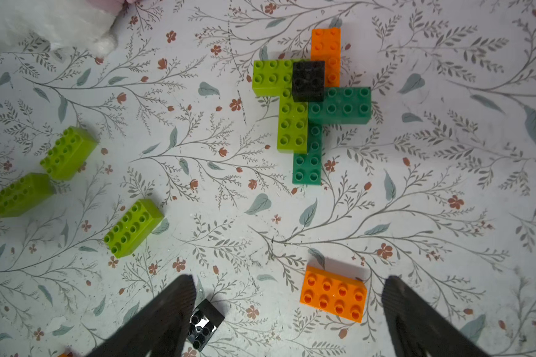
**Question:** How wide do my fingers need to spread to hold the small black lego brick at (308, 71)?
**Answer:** 3.1 cm.

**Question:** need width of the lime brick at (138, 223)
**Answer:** 3.6 cm.

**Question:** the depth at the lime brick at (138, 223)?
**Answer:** 25.5 cm.

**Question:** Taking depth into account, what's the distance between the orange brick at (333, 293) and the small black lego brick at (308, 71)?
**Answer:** 21.5 cm.

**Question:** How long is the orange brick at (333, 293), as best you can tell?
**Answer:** 6.5 cm.

